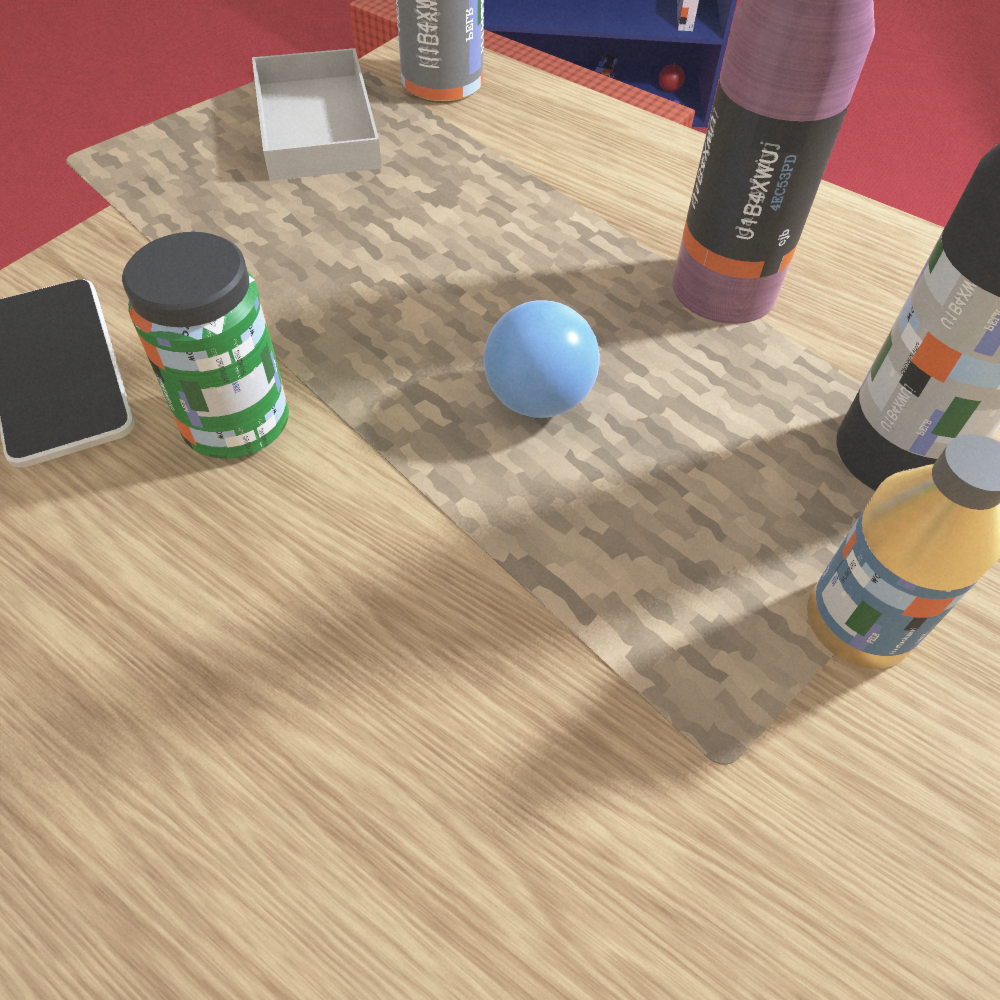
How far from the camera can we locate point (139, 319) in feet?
1.44

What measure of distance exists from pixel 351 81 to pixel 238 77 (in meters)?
1.91

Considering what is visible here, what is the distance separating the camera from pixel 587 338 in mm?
500

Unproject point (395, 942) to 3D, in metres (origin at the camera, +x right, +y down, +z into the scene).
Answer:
(-0.045, 0.190, 0.366)

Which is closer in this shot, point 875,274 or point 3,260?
point 875,274

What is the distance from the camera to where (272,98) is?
0.75 m

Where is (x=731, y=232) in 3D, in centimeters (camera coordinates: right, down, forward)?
(14.7, -17.0, 54.1)

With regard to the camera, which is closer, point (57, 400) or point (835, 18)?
point (835, 18)

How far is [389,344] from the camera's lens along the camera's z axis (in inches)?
22.74

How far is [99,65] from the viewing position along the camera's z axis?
2416 millimetres

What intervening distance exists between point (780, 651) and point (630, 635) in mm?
79

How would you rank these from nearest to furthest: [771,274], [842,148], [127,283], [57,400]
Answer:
[127,283] → [57,400] → [771,274] → [842,148]

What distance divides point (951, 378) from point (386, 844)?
0.36 meters

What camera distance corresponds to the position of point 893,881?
38.5 centimetres

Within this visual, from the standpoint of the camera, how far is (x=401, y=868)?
38.3 centimetres

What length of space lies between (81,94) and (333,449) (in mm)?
2341

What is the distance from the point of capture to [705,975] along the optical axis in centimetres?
36.1
